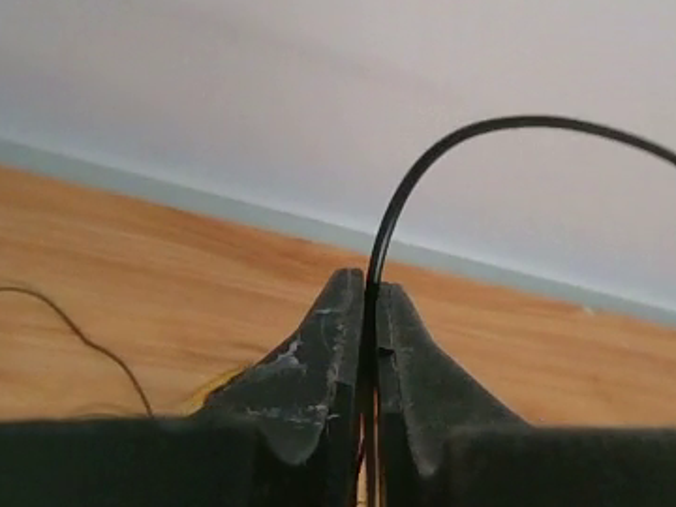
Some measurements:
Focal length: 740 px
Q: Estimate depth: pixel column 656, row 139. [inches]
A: Looks like 16.9 inches.
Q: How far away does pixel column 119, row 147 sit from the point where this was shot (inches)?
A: About 18.0 inches from the camera.
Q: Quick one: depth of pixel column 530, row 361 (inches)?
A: Around 18.5 inches.
